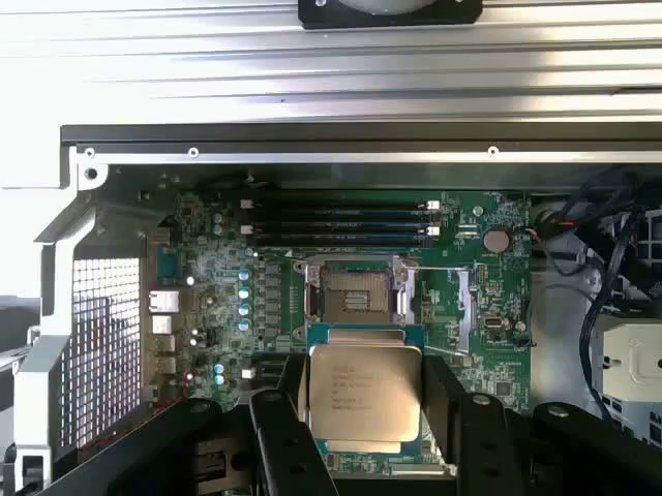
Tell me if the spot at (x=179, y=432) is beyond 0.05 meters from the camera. yes
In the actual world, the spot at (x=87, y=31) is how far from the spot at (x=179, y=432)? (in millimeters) I'd say 419 millimeters.
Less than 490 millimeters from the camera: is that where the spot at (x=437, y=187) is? yes
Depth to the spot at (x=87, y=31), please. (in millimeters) Around 371 millimeters.
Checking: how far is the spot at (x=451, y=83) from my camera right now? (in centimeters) 35 centimeters or so.
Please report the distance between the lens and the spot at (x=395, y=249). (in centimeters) It's 33 centimeters away.
